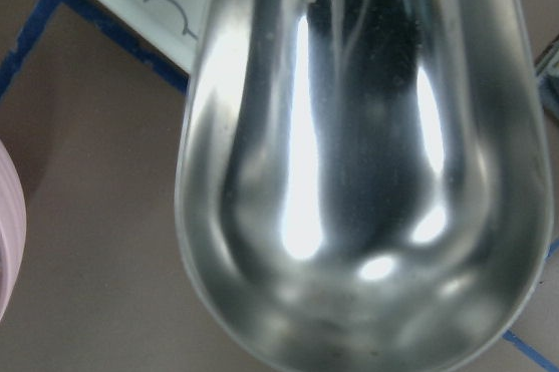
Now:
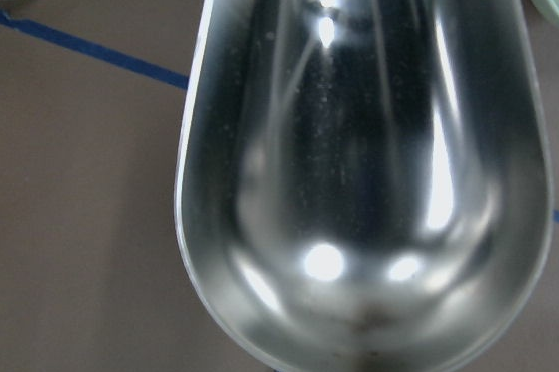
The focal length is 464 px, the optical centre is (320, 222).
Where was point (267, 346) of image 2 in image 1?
moved
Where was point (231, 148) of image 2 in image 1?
moved
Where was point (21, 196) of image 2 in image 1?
[181, 272]
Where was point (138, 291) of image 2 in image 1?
[241, 366]
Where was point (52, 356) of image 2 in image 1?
out of view
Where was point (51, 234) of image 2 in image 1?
[192, 307]
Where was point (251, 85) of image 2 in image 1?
moved
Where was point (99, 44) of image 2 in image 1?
hidden
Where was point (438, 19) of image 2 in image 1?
out of view
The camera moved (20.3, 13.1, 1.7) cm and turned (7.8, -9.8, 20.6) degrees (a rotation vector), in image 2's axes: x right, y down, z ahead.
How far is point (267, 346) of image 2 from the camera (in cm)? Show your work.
Match in image 1: it moved, so can't triangulate
Depth by eye ≈ 12.6 cm
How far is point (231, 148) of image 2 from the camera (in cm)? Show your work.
Match in image 1: it moved, so can't triangulate
Depth by eye ≈ 14.7 cm
